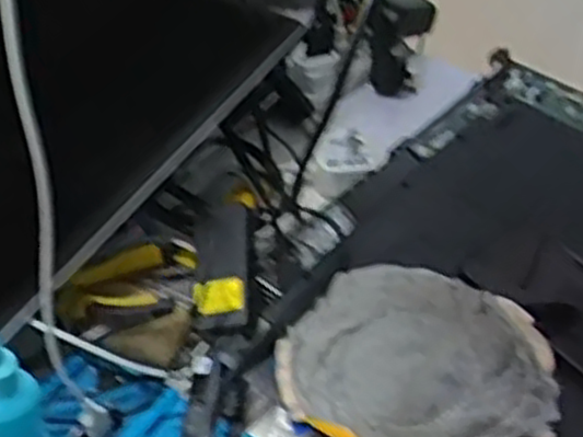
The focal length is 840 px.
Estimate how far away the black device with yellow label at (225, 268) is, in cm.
54.7
